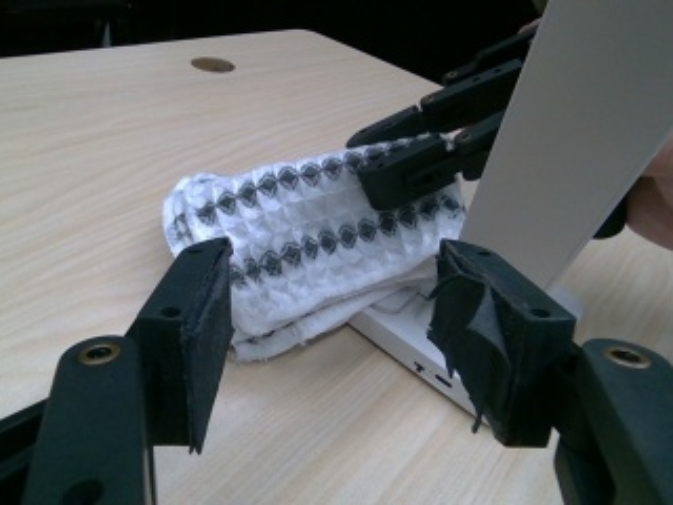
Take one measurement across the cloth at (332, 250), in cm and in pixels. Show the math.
True size ≈ 7.7 cm
Edges: (289, 162), (361, 307)
Size in pixels = sqrt((361 - 289)^2 + (307 - 162)^2) = 162 px
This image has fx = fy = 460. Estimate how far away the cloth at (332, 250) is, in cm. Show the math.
Depth = focal length * true size / size in pixels = 460 * 7.7 / 162 = 21.9 cm
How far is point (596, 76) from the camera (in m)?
0.117
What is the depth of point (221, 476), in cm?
17.1
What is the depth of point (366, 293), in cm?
22.2
